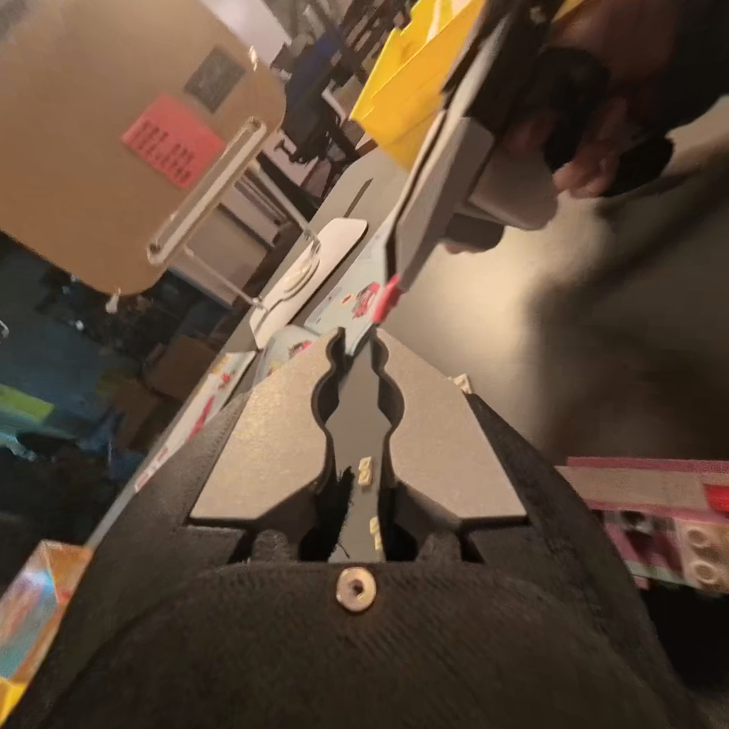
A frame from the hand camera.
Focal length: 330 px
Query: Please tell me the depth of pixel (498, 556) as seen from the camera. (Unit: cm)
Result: 5.8 cm or so.
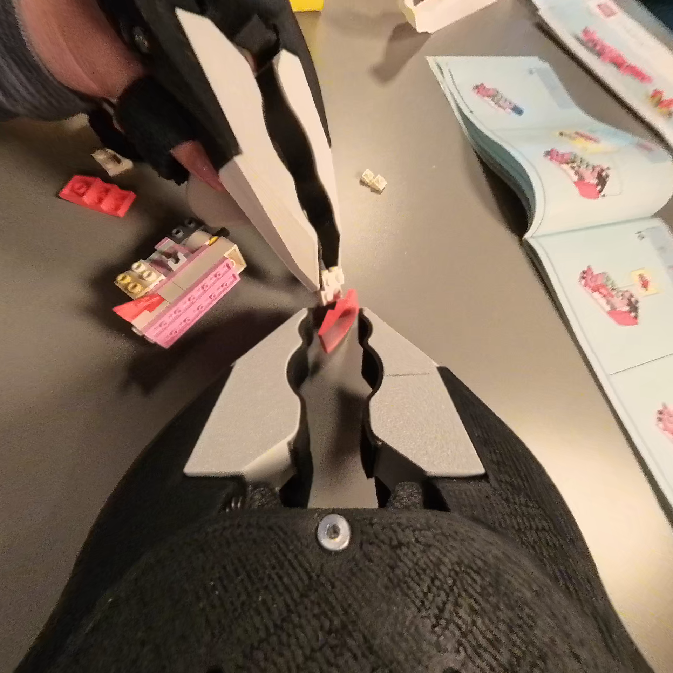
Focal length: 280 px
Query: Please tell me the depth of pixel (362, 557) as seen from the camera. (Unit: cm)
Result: 4.7 cm or so.
